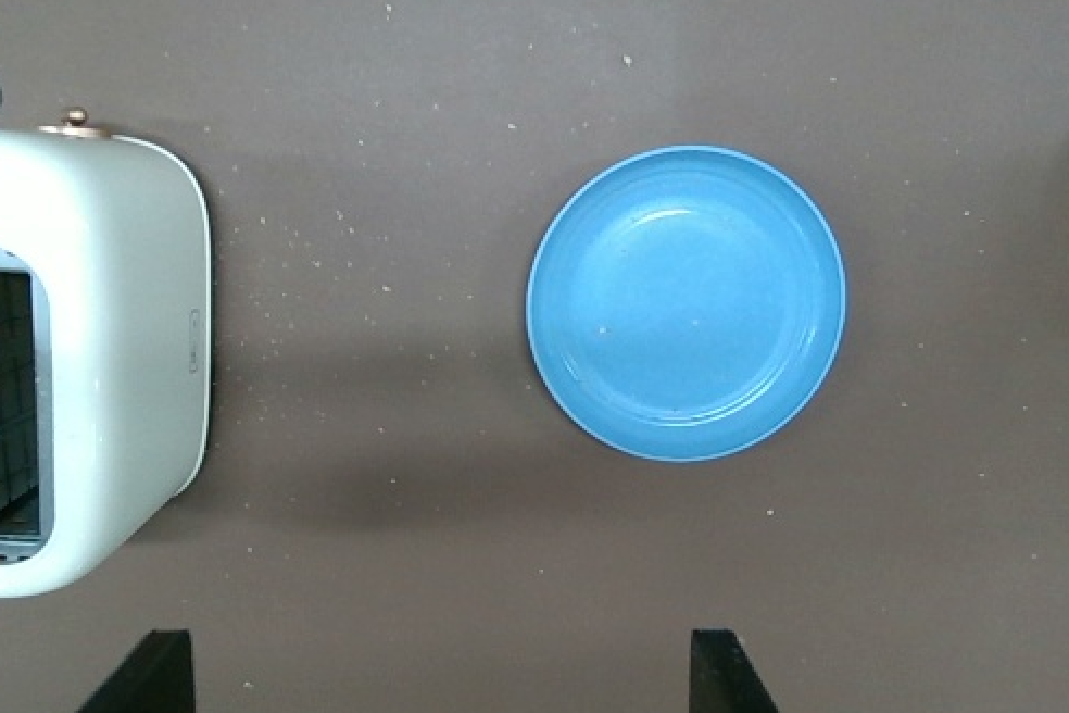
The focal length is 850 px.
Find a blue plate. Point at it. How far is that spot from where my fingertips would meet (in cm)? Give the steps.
Where the fingertips would meet: pixel (445, 647), depth: about 16.4 cm
Blue plate: pixel (687, 277), depth: about 53.5 cm
Ahead = object depth - fingertip depth = 53.5 - 16.4 = 37.1 cm
Right of the fingertips: about 13.0 cm
Down from the fingertips: about -9.5 cm
Total distance = sqrt(ahead^2 + right^2 + down^2) = sqrt(37.1^2 + 13.0^2 + (-9.5)^2) = 40.4 cm
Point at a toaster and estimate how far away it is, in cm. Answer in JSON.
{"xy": [59, 238], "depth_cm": 37.1}
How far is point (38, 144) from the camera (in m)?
0.377
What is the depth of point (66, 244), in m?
0.372
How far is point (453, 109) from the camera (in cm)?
52.1
